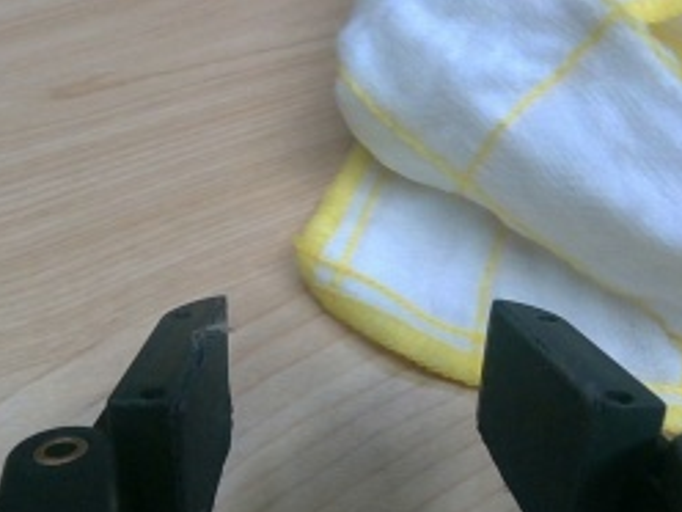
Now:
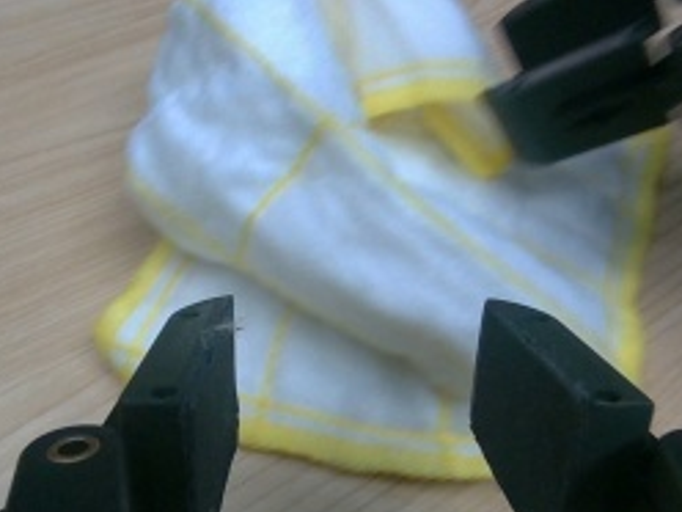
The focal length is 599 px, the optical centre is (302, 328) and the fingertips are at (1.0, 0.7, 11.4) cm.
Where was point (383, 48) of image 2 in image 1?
out of view
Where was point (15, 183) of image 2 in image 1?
[188, 92]
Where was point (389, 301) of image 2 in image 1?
[666, 227]
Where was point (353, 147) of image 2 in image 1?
[643, 45]
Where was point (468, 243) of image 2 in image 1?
out of view
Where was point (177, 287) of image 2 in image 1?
[375, 208]
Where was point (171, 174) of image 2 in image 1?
[402, 76]
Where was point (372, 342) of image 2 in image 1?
[603, 280]
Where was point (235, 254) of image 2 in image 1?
[465, 169]
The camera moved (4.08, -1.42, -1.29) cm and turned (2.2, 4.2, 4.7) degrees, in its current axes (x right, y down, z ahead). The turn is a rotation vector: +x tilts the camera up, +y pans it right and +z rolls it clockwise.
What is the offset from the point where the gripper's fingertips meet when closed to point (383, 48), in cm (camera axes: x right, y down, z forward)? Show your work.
Match in image 1: out of view, so can't triangulate
Depth by eye ≈ 15.7 cm
Right of the camera = (x - centre x) × depth / focal length = (383 - 302) × 15.7 / 599 = 2.1 cm
Down from the camera = (y - centre y) × depth / focal length = (48 - 328) × 15.7 / 599 = -7.3 cm
Offset = (right, down, depth) - fingertips = (2.1, -7.3, 15.7) - (1.0, 0.7, 11.4) = (1.1, -8.0, 4.3) cm
If I closed now, would that point be between the fingertips? no
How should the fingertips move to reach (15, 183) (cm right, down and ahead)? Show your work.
Match in image 1: (188, 92)
Lens distortion: small
Without the rotation = (188, 92) rotated by (-2.2, -4.2, -4.7) degrees = (126, 126)
Parallax in x = 126 - 15 = 111 px
Pixels from centre = 126 - 302 = -176 px
Depth = (focal length × move right - pixels from centre × move ahead) / parallax = (599 × 4.08 - (-176) × (-1.29)) / 111 = (2443.92 - 227.04) / 111 = 2216.88 / 111 = 20.0 cm
Right of the camera = (x - centre x) × depth / focal length = (15 - 302) × 20.0 / 599 = -9.6 cm
Down from the camera = (y - centre y) × depth / focal length = (183 - 328) × 20.0 / 599 = -4.8 cm
Offset = (right, down, depth) - fingertips = (-9.6, -4.8, 20.0) - (1.0, 0.7, 11.4) = (-10.6, -5.5, 8.6) cm
If I closed now, would that point be between the fingertips? no
